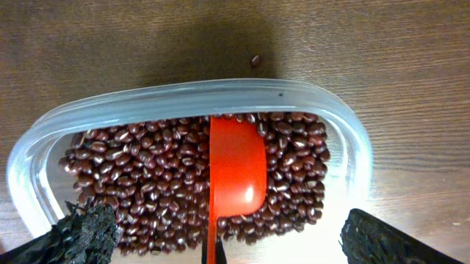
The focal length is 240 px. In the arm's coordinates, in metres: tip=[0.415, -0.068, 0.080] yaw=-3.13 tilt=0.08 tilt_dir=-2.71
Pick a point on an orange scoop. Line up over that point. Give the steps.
Orange scoop: pixel (237, 153)
Spot straight below the gripper: (229, 182)
Offset right in the picture ≈ 0.004 m
Offset up in the picture ≈ 0.013 m
Picture right, in the arm's axes = (cos(yaw), sin(yaw)) = (cos(-3.13), sin(-3.13)) = (-1.000, -0.012)
Picture up, in the arm's axes = (-sin(yaw), cos(yaw)) = (0.012, -1.000)
Move = offset right * picture right + offset up * picture up = 0.004 * (-1.000, -0.012) + 0.013 * (0.012, -1.000) = (-0.004, -0.013) m
New position = tip + move = (0.415, -0.068) + (-0.004, -0.013) = (0.411, -0.081) m
Length of the move = sqrt((-0.004)^2 + (-0.013)^2) = 0.014 m
Lined up to begin with (within 0.02 m)? 0.014 < 0.02, so yes
